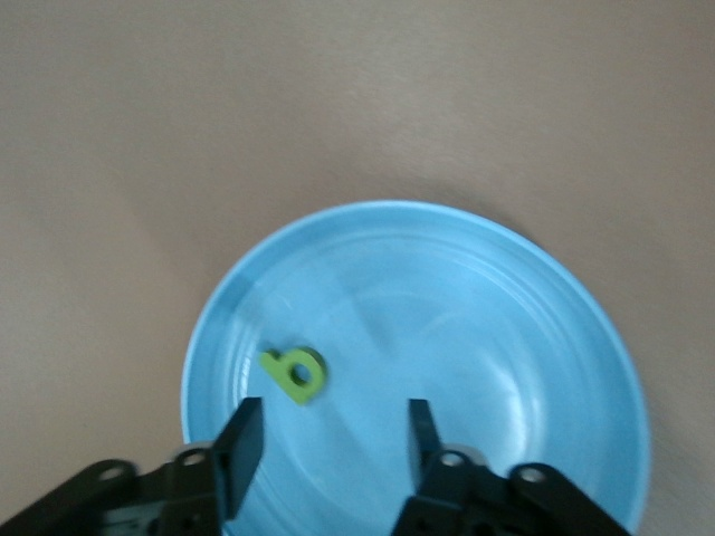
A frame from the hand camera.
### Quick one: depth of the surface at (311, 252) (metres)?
0.198

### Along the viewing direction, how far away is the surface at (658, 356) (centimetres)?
18.4

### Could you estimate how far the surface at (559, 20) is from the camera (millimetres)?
181

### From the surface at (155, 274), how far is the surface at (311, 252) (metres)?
0.095

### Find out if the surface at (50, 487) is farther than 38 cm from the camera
no

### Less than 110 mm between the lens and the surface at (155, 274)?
no

